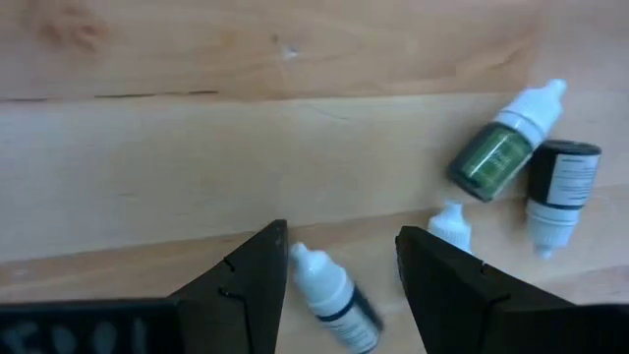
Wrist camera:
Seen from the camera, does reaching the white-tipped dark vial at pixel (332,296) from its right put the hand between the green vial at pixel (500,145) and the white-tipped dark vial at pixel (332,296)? yes
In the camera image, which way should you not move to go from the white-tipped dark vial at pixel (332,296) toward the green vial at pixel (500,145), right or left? left
